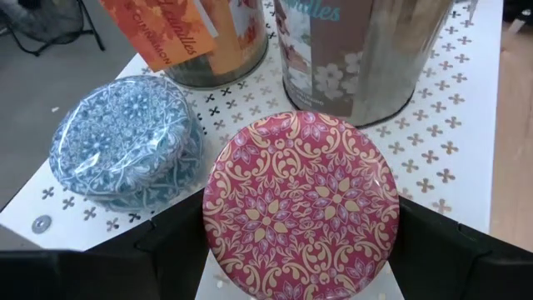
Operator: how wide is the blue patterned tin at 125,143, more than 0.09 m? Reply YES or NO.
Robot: NO
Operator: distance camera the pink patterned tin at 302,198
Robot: The depth is 0.083 m.
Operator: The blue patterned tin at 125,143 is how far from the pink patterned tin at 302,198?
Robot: It's about 0.076 m.
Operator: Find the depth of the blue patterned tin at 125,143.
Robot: 0.109 m or so.
